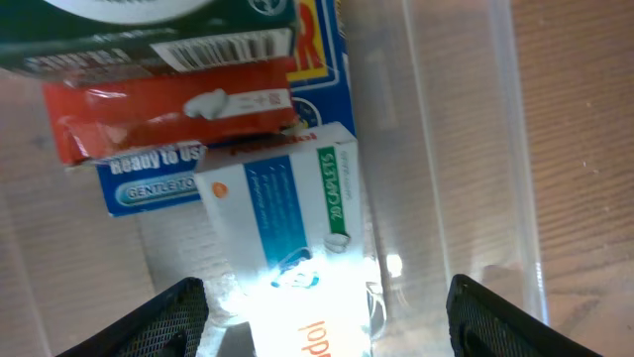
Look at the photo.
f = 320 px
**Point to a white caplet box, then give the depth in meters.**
column 288, row 228, 0.102 metres

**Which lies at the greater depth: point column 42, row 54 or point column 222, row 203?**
point column 222, row 203

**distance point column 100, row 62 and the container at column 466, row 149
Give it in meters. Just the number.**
0.167

